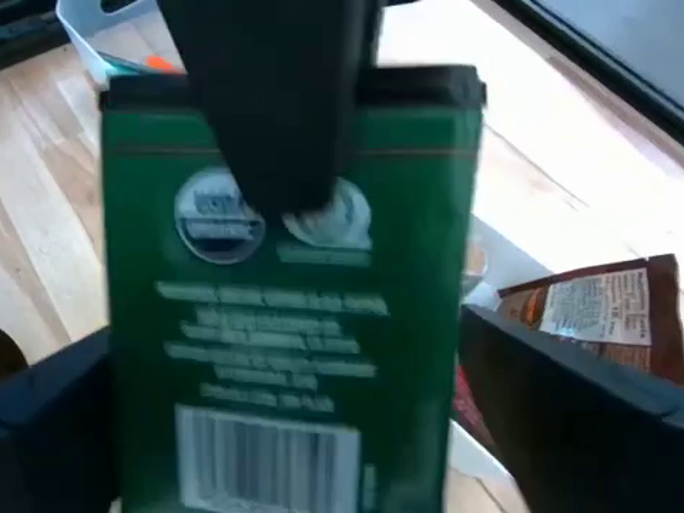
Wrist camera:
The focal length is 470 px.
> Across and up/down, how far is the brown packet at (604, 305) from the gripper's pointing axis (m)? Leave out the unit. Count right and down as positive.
[+0.178, +0.064]
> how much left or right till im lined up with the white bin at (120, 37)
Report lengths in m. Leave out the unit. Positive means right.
-0.163
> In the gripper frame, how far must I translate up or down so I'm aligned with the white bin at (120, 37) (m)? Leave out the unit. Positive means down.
-0.096
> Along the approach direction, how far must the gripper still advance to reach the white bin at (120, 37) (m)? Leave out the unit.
0.408
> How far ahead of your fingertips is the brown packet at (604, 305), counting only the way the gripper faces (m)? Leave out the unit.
0.139
